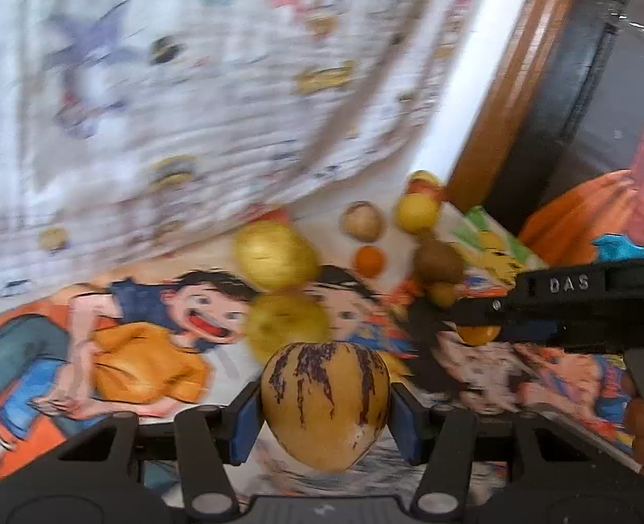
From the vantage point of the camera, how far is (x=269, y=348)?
0.211 m

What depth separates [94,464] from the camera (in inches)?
2.39

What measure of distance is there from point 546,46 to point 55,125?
669 millimetres

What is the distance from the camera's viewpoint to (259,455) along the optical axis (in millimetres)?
178

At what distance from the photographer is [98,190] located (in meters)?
0.166

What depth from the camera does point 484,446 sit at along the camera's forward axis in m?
0.082

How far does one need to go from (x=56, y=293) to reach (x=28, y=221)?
8.8cm

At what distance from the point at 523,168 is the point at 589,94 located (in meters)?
0.242

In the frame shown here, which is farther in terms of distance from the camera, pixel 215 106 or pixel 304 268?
pixel 304 268

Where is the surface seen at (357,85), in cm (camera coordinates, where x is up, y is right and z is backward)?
(15.3, 3.0, -30.9)

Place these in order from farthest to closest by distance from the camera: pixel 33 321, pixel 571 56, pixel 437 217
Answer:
pixel 571 56 > pixel 437 217 > pixel 33 321

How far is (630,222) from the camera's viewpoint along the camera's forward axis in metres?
0.646

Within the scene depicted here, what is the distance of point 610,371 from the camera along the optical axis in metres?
0.344

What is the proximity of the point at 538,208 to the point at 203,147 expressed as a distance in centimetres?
78.0

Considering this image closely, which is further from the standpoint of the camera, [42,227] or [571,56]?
[571,56]

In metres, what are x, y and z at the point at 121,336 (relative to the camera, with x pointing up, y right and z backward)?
(-0.043, -0.123, -0.210)

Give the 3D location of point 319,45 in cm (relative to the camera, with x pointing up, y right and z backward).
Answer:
(15.3, -0.2, -24.1)

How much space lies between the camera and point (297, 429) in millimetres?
114

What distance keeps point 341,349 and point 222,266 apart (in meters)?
0.197

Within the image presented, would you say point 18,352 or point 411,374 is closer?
point 18,352

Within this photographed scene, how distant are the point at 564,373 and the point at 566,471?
1.190 feet

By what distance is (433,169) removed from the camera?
658 millimetres

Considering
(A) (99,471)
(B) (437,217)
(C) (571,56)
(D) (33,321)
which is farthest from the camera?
(C) (571,56)
